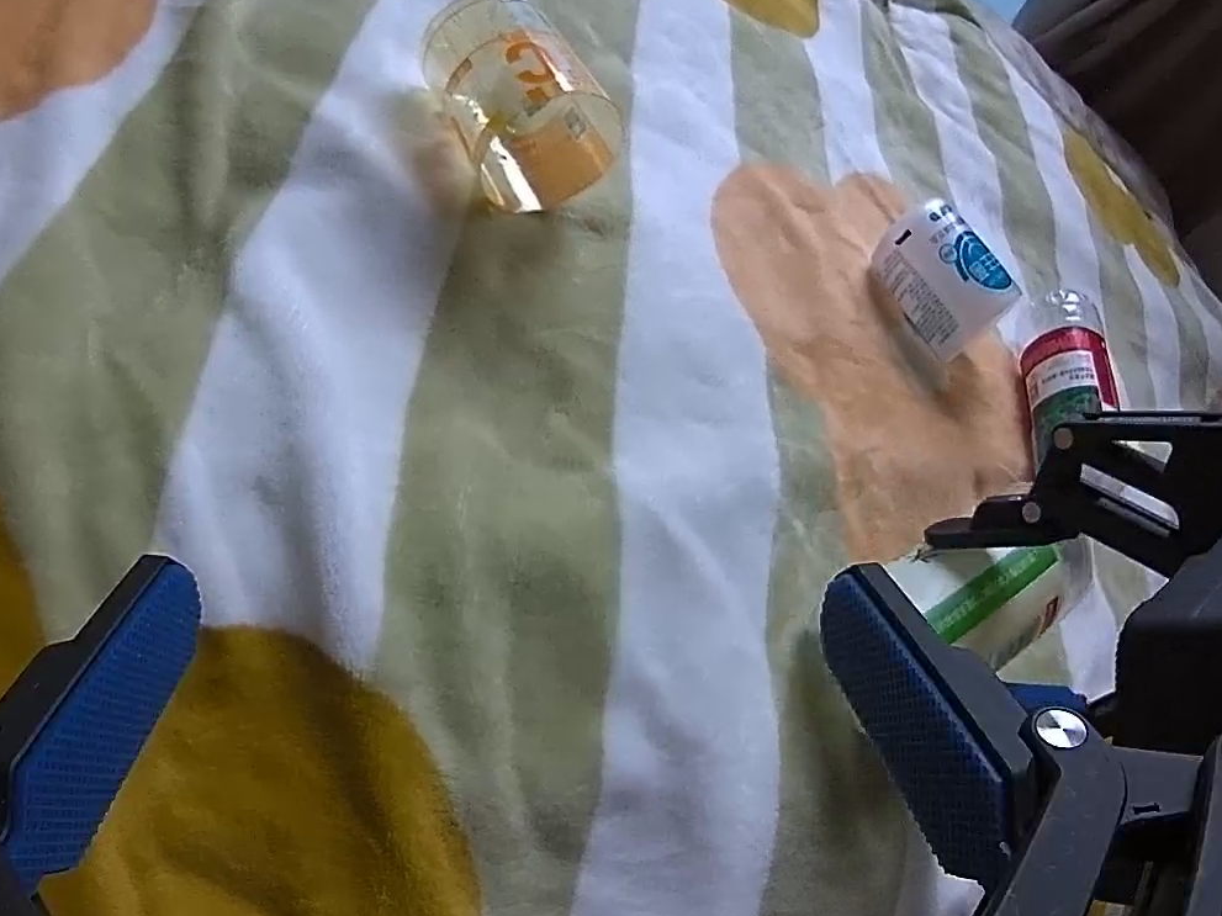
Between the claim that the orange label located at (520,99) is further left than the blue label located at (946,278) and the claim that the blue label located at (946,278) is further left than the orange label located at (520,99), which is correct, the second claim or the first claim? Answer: the first claim
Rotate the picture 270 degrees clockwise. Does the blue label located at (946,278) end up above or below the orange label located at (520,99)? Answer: above
